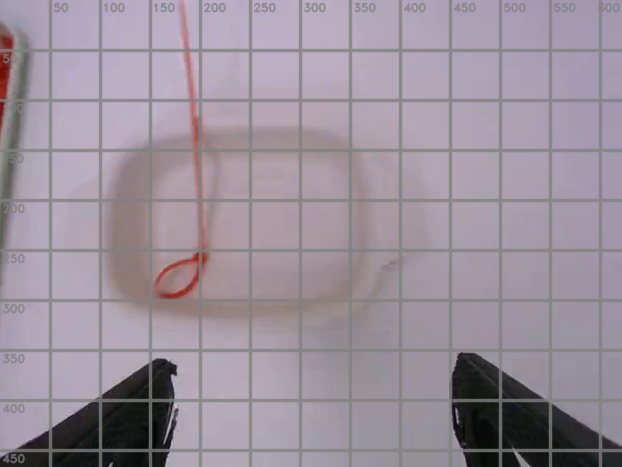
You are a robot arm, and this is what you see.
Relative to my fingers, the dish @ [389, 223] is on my right.
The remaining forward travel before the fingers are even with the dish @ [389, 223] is 16 centimeters.
